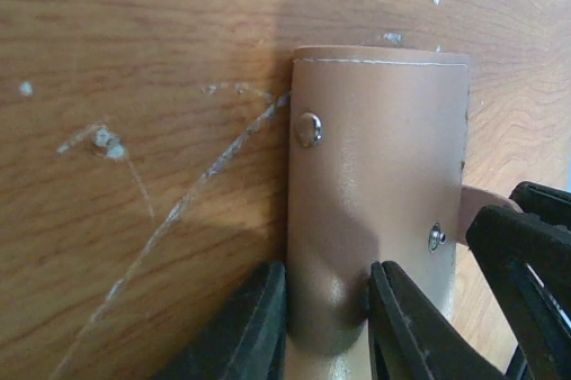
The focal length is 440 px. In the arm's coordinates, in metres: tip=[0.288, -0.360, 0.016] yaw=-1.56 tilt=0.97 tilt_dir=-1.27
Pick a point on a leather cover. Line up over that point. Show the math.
Leather cover: pixel (371, 189)
Where the gripper would land: (324, 289)
Error right in the picture ~ 0.005 m
Error up in the picture ~ 0.023 m
Picture right, in the arm's axes = (cos(yaw), sin(yaw)) = (cos(-1.56), sin(-1.56)) = (0.011, -1.000)
Picture up, in the arm's axes = (-sin(yaw), cos(yaw)) = (1.000, 0.011)
Move = error right * picture right + error up * picture up = 0.005 * (0.011, -1.000) + 0.023 * (1.000, 0.011) = (0.023, -0.005) m
Target = tip + move = (0.288, -0.360) + (0.023, -0.005) = (0.311, -0.365) m
Length of the move = sqrt(0.023**2 + (-0.005)**2) = 0.024 m
Lined up before the move (within 0.02 m)? 0.024 >= 0.02, so no
